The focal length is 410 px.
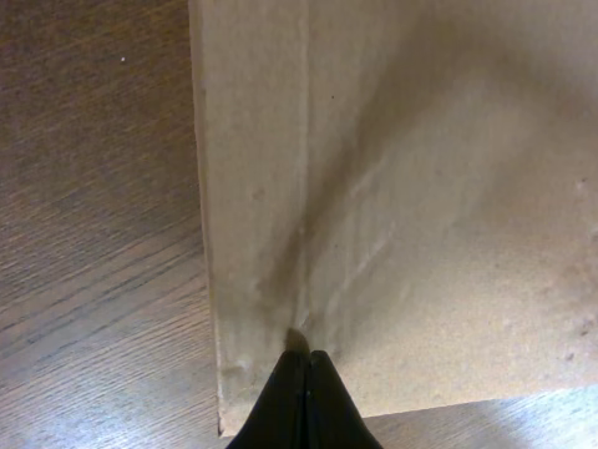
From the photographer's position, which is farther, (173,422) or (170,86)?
(173,422)

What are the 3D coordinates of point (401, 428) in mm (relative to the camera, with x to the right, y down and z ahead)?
(62, 123, 240)

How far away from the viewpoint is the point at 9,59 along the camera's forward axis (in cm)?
15.9

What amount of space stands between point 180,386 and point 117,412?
1.31 inches

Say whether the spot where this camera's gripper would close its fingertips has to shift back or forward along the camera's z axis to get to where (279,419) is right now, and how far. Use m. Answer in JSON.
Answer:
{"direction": "back", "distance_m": 0.031}

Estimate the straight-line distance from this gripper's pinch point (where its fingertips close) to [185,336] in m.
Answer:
0.122

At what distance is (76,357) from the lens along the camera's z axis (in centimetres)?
19.4

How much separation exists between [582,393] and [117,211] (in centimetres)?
30.2

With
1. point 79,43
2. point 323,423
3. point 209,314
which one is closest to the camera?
point 323,423

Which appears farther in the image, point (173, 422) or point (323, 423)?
point (173, 422)

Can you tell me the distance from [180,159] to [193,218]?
0.090ft

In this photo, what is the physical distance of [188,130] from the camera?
176mm

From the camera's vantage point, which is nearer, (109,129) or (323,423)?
(323,423)

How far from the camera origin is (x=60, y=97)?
0.165 m

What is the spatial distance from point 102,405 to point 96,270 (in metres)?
0.072

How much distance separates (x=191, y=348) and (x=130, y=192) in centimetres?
8.2

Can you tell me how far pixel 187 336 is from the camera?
20.1 cm

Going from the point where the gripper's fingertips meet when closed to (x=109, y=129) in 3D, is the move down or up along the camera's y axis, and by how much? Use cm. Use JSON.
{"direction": "up", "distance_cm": 7.4}

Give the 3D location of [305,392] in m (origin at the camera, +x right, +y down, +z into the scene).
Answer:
(0.001, 0.031, 0.074)

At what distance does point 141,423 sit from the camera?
0.685ft

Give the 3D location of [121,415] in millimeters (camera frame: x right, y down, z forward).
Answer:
(-90, 97, 206)

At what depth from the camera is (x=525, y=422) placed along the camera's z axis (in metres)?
0.257

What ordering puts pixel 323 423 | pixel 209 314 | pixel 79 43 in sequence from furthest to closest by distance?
pixel 209 314 → pixel 79 43 → pixel 323 423

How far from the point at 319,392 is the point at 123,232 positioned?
14.1 cm

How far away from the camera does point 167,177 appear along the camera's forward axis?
18.0 centimetres

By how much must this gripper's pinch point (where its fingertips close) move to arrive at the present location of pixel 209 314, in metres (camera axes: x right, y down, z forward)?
(-0.045, 0.010, 0.105)

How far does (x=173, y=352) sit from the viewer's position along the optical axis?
0.661 feet
